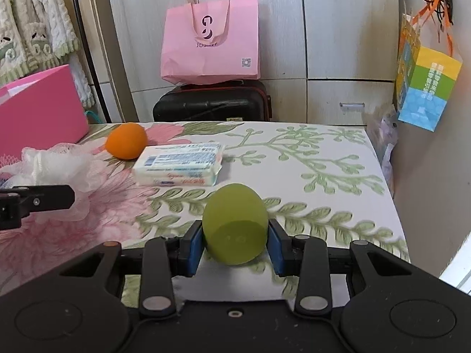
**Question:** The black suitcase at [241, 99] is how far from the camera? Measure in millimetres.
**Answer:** Around 756 millimetres.

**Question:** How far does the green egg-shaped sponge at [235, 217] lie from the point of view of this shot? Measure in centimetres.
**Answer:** Maybe 12.7 centimetres.

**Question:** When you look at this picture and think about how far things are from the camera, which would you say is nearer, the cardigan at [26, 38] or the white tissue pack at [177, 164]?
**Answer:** The white tissue pack is the nearer one.

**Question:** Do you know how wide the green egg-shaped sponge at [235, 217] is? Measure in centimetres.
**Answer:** I'd put it at 3.3 centimetres.

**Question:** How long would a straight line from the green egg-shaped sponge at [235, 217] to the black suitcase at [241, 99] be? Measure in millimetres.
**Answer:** Around 667 millimetres, point to point.

